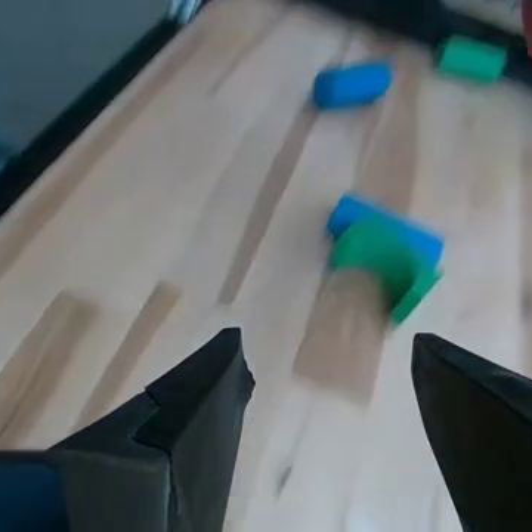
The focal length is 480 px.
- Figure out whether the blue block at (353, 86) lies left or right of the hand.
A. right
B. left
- A.
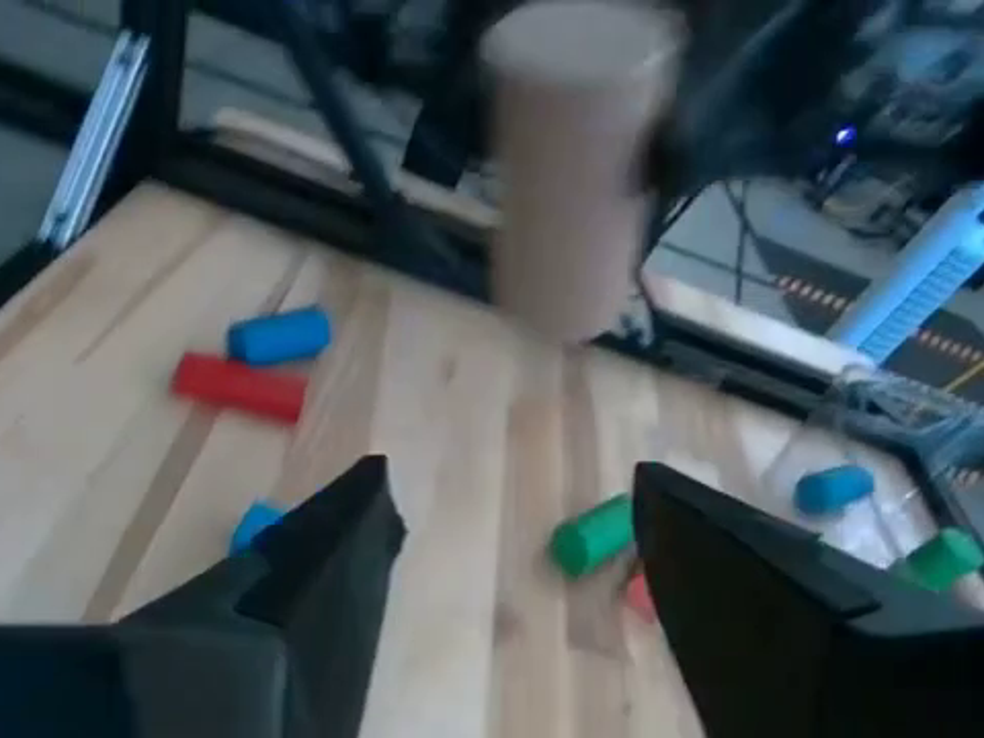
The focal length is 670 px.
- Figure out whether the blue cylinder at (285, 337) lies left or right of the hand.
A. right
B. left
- B.
